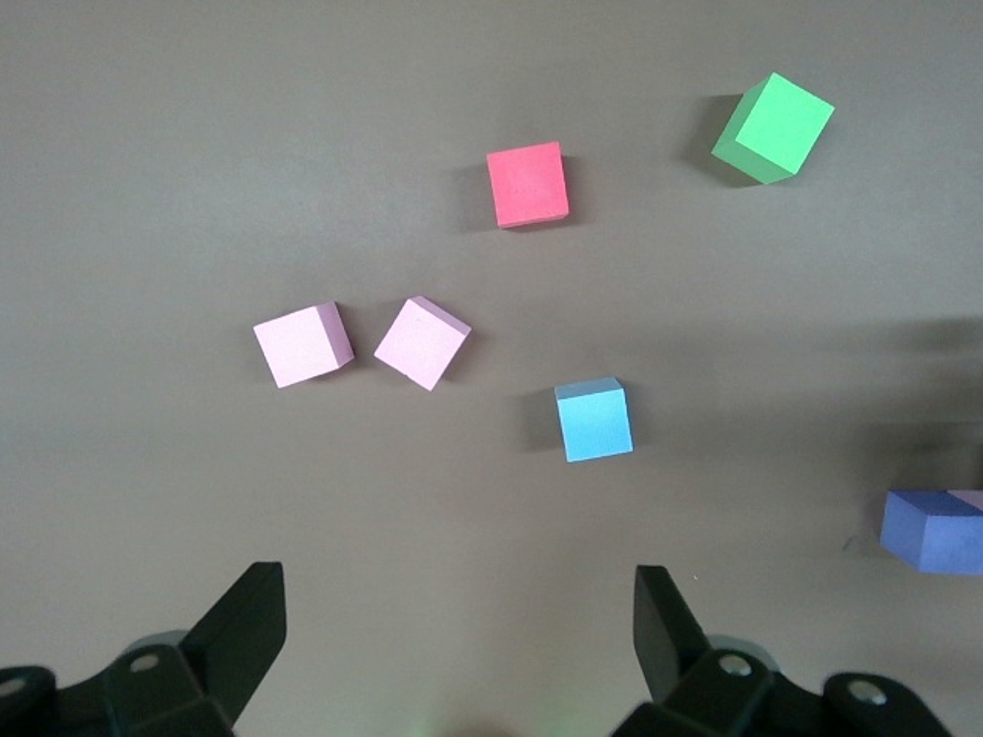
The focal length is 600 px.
To pan the camera from the blue block located at x=592, y=407 toward the purple block located at x=304, y=344, which way should it not turn, left or right?
A) left
B) right
Answer:
B
Quick one: tapping the pink block located at x=527, y=175 to move it nearer the purple block located at x=304, y=344. right or left side, as seen in the image?
A) right
B) left
Answer:
A
